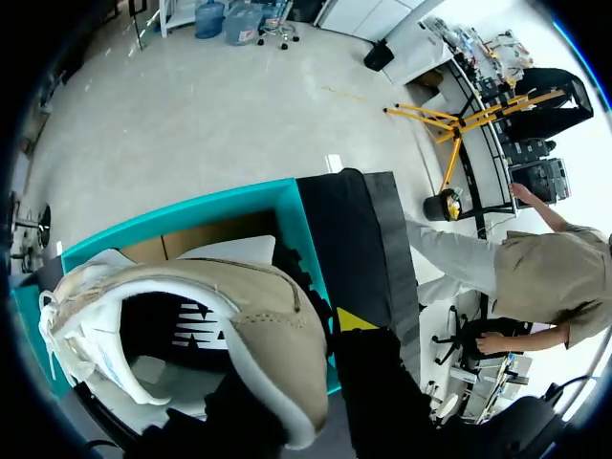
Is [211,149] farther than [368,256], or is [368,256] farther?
[211,149]

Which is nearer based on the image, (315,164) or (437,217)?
(315,164)

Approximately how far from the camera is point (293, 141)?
1.19 metres

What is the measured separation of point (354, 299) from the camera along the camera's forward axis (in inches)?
15.97

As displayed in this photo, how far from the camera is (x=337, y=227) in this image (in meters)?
0.40

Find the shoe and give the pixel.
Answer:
(240, 326)

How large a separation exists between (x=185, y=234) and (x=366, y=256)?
356 mm

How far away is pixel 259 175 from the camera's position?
1.11 meters

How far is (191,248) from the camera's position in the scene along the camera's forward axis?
0.944ft

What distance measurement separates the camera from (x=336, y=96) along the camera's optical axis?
1.33 meters

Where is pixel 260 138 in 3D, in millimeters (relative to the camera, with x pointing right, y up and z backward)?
(-367, 606, -1110)

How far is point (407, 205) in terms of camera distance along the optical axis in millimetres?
1516

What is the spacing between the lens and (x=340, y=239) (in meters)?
0.40

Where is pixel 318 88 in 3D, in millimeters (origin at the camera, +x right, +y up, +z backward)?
(-5, 1162, -1281)

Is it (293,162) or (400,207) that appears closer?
(400,207)

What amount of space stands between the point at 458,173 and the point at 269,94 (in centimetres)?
218.5

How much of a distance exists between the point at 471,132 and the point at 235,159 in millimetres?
2566

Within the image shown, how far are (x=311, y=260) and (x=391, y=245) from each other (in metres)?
0.28
